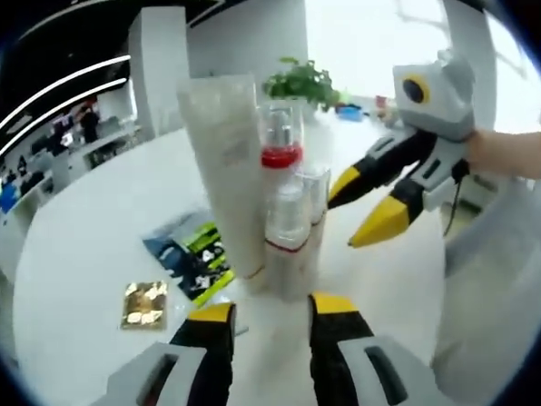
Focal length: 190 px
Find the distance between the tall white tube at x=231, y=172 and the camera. about 11.2 centimeters
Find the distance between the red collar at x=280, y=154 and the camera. about 14.2 centimeters
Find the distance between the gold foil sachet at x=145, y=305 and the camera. about 16.2 centimeters
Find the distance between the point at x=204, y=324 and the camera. about 7.4 centimeters
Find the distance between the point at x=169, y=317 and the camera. about 15.5 centimeters
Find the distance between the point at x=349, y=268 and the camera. about 20.3 centimeters
